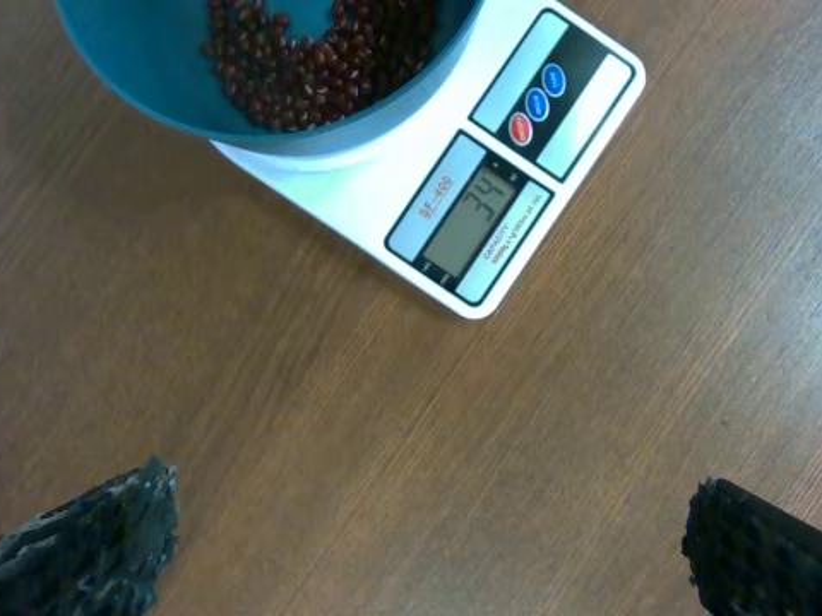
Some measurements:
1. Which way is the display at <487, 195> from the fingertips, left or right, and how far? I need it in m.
0.022 right
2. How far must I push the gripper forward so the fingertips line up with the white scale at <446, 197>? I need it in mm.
194
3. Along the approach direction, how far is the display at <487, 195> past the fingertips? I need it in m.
0.195
